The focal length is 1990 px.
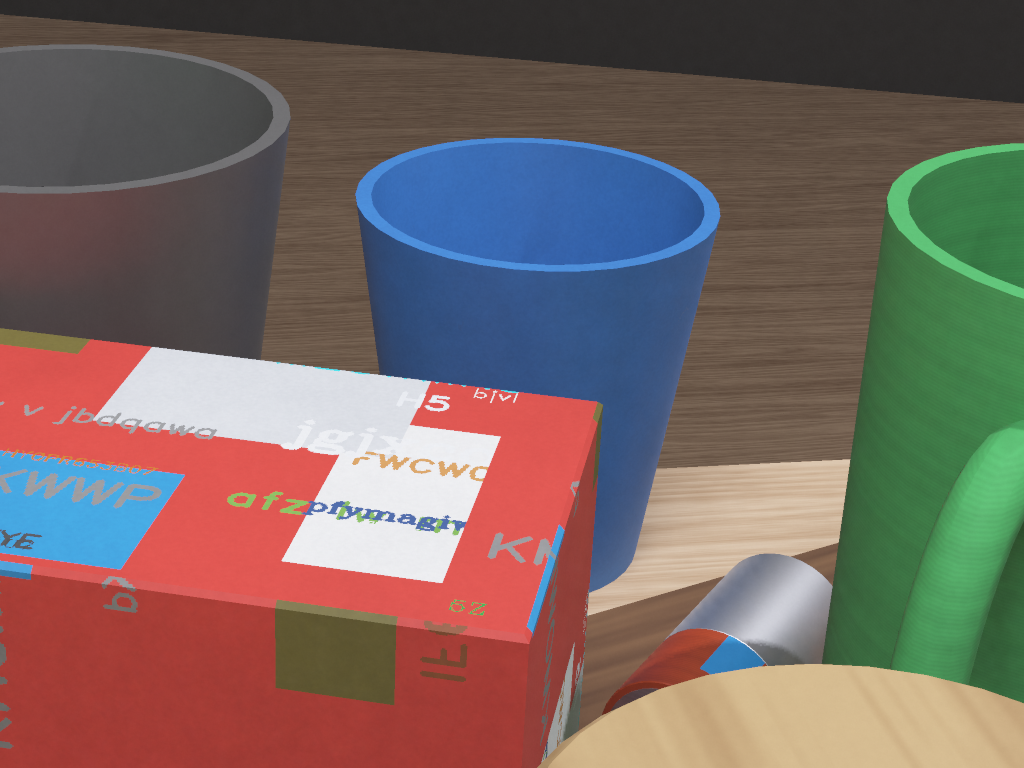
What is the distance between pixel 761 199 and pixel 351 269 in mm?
626

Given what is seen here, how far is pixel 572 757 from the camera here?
193 mm

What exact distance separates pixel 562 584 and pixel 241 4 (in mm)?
3140

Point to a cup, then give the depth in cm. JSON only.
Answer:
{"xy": [539, 308], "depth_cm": 35.9}

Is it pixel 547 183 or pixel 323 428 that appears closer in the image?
pixel 323 428

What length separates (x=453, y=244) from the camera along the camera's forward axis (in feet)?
1.37

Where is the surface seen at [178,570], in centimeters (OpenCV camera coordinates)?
(-4.3, 2.4, 25.4)

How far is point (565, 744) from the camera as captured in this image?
19.7cm

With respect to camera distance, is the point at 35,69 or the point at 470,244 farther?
the point at 470,244

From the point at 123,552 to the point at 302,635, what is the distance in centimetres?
2.7

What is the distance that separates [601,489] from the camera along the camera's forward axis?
38.8 centimetres

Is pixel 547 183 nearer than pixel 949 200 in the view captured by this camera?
No

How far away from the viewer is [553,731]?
28.8cm

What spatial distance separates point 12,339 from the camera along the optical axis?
0.31 m

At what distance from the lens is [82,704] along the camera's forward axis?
261 millimetres

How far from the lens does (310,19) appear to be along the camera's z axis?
330.7cm

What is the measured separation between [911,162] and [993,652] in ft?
8.92

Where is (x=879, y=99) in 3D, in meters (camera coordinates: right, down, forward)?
(0.588, -0.455, 3.188)
